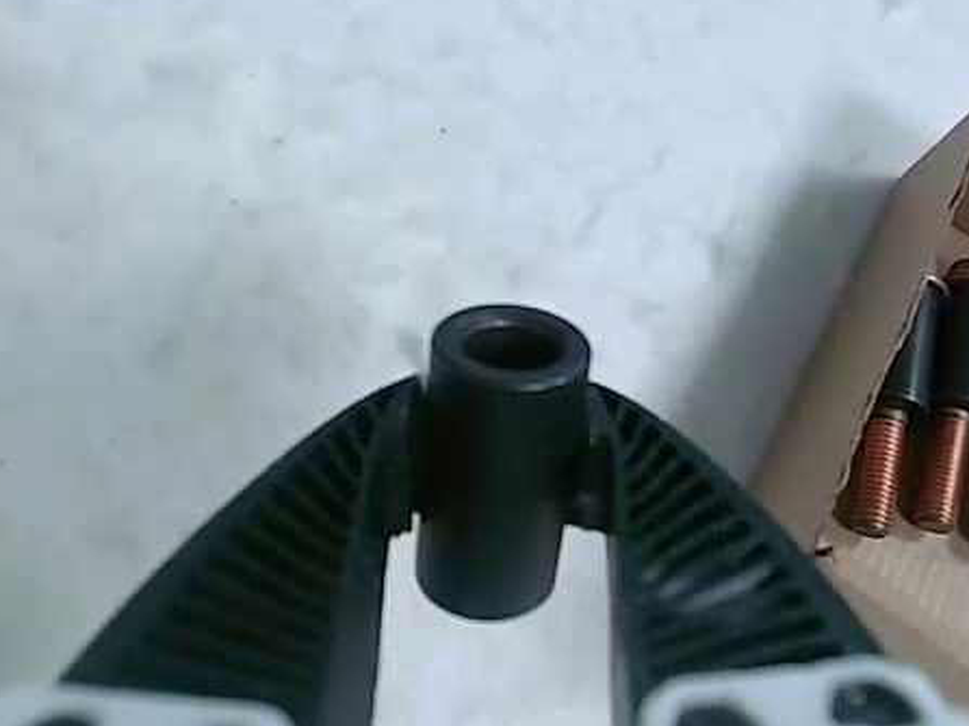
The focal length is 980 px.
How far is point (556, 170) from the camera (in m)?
0.25
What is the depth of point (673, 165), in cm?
26.4
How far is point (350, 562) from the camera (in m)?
0.10
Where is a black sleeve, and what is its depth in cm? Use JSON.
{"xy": [501, 477], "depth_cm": 12.3}
